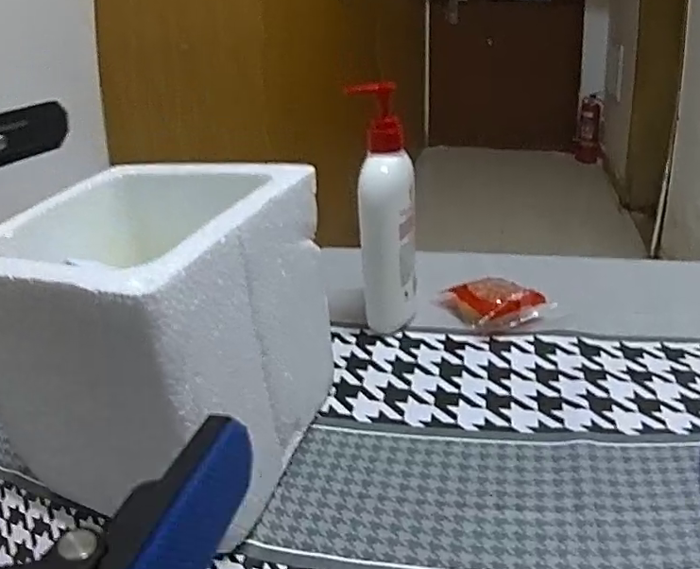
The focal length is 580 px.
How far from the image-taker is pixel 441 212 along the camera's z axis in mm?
2808

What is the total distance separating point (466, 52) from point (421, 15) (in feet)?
1.35

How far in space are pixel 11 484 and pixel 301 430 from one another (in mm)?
216

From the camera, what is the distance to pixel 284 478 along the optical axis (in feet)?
1.12

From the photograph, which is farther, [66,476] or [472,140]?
[472,140]

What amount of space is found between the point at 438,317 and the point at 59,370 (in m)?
0.33

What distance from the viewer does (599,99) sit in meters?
3.38

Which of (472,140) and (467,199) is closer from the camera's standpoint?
(467,199)

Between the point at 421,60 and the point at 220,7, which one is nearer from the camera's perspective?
the point at 220,7

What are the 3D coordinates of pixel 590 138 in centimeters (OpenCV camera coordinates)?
(153.5, -95.1, 342.8)

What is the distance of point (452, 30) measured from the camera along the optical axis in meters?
3.54

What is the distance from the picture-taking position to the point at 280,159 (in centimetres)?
160.7

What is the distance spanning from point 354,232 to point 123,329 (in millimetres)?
2189

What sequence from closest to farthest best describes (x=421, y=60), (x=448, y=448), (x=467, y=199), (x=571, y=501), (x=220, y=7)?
(x=571, y=501) < (x=448, y=448) < (x=220, y=7) < (x=467, y=199) < (x=421, y=60)

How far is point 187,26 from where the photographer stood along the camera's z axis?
56.96 inches

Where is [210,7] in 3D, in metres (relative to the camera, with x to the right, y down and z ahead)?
(-0.407, -0.726, 1.404)

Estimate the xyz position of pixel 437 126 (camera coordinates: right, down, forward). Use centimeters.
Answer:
(58.6, -109.1, 386.2)

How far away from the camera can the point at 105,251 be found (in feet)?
1.23

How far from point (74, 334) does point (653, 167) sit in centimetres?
283.8

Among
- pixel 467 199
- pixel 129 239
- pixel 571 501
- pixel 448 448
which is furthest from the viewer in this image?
pixel 467 199

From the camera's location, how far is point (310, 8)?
65.57 inches

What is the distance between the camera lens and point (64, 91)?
4.759ft

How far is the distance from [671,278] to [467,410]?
0.29 metres
